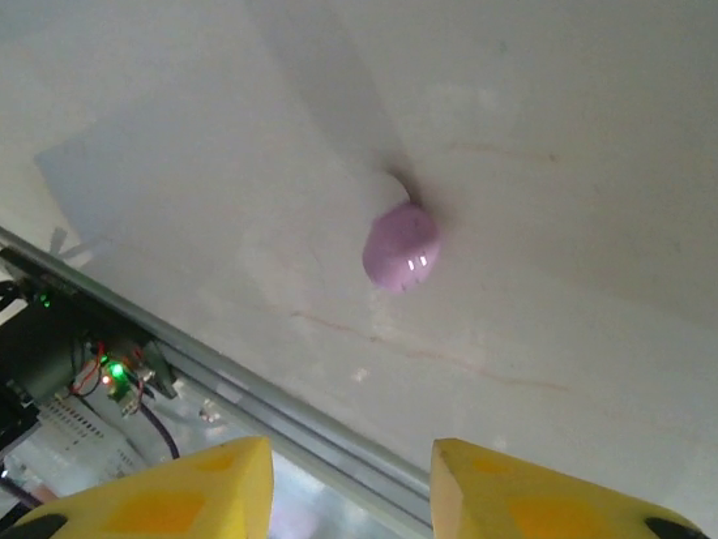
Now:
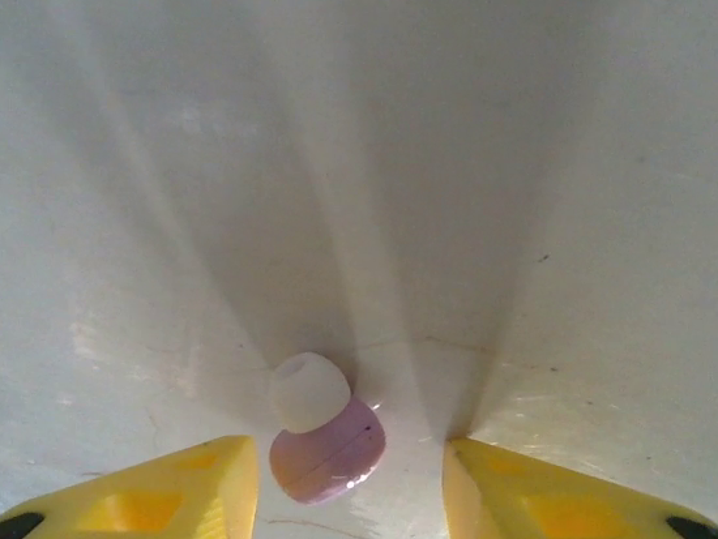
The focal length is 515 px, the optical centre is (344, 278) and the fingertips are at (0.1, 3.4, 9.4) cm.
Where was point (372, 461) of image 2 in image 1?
[425, 245]
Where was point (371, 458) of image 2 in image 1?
[423, 242]
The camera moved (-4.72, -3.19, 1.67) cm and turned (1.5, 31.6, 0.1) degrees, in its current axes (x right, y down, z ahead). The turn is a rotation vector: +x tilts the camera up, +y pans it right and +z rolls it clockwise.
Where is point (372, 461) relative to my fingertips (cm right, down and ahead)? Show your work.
Match in image 1: (425, 245)
Lens distortion: small
Without the rotation = (425, 245) rotated by (-1.5, -31.6, -0.1) degrees = (129, 257)
Shift in x = 129 - 372 = -243 px
Pixels from centre = 129 - 344 = -215 px
Depth = (focal length × move right - pixels from centre × move ahead) / shift = (515 × (-4.72) - (-215) × 1.67) / (-243) = (-2430.8 - (-359.05)) / (-243) = -2071.75 / (-243) = 8.5 cm
Right of the camera = (x - centre x) × depth / focal length = (372 - 344) × 8.5 / 515 = 0.5 cm
Down from the camera = (y - centre y) × depth / focal length = (461 - 278) × 8.5 / 515 = 3.0 cm
From the fingertips = (right, down, depth) - fingertips = (0.5, 3.0, 8.5) - (0.1, 3.4, 9.4) = (0.4, -0.4, -0.9) cm
Between the fingers? yes
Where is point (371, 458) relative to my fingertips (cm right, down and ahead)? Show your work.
Match in image 1: (423, 242)
Lens distortion: small
Without the rotation = (423, 242) rotated by (-1.5, -31.6, -0.1) degrees = (127, 254)
Shift in x = 127 - 371 = -244 px
Pixels from centre = 127 - 344 = -217 px
Depth = (focal length × move right - pixels from centre × move ahead) / shift = (515 × (-4.72) - (-217) × 1.67) / (-244) = (-2430.8 - (-362.39)) / (-244) = -2068.41 / (-244) = 8.5 cm
Right of the camera = (x - centre x) × depth / focal length = (371 - 344) × 8.5 / 515 = 0.4 cm
Down from the camera = (y - centre y) × depth / focal length = (458 - 278) × 8.5 / 515 = 3.0 cm
From the fingertips = (right, down, depth) - fingertips = (0.4, 3.0, 8.5) - (0.1, 3.4, 9.4) = (0.3, -0.4, -0.9) cm
Between the fingers? yes
